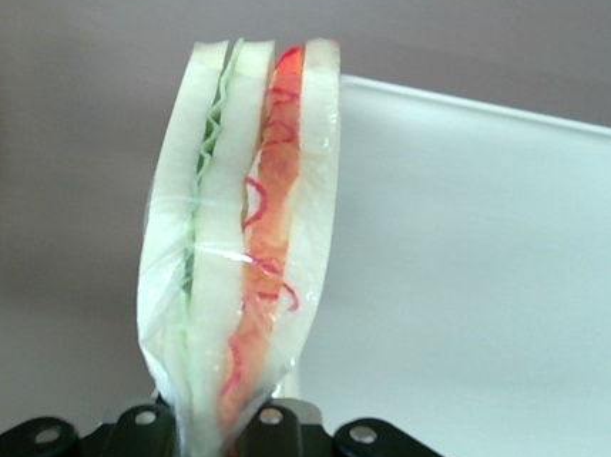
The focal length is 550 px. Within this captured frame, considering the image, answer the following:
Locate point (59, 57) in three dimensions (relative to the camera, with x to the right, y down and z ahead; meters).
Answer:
(-0.125, -0.086, 0.266)

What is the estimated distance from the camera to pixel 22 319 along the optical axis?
314 mm

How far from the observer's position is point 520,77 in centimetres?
27.6

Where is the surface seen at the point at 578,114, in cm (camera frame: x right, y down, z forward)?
(13.6, -5.7, 28.2)

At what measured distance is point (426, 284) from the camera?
1.021 ft

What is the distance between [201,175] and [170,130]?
1.9 cm

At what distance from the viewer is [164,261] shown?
0.129 metres

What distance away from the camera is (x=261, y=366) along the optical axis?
0.400 feet

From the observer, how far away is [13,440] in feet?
0.349

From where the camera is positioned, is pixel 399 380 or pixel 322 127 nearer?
pixel 322 127

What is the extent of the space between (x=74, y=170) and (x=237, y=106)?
0.565 feet

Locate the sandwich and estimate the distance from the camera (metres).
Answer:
(241, 234), 0.130 metres

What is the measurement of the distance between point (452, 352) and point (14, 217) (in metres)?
0.257

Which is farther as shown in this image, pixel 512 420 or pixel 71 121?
pixel 512 420

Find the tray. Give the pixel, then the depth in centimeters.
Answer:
(519,274), 31.0 centimeters

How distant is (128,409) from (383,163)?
0.654 ft

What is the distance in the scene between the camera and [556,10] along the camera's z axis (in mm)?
266

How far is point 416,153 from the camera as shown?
287 mm
